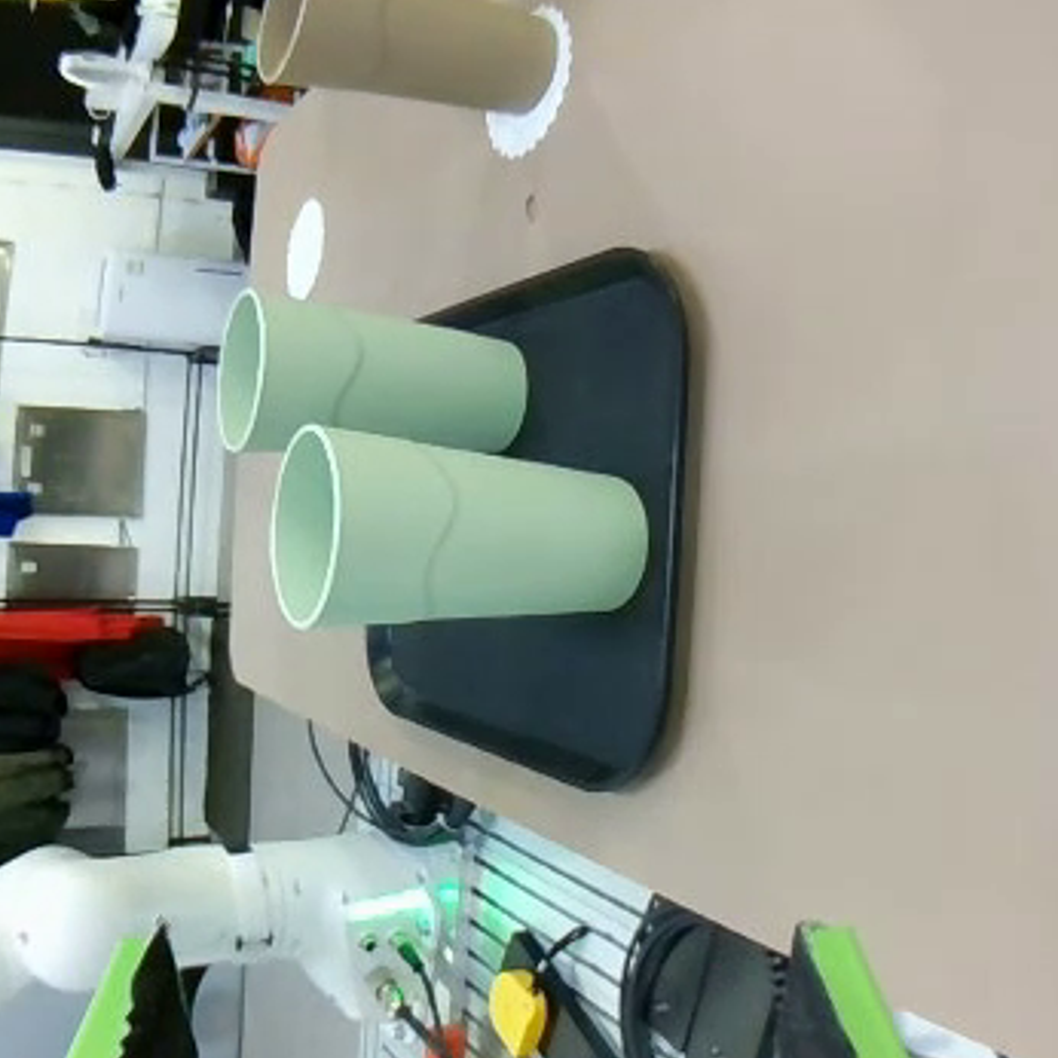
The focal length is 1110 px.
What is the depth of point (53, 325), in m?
3.989
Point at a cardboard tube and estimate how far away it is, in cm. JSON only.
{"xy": [353, 22], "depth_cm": 51.1}
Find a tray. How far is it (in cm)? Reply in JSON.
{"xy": [564, 695], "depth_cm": 57.4}
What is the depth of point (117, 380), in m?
4.118
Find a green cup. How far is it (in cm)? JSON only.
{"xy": [395, 530], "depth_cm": 44.2}
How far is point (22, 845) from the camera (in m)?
3.945
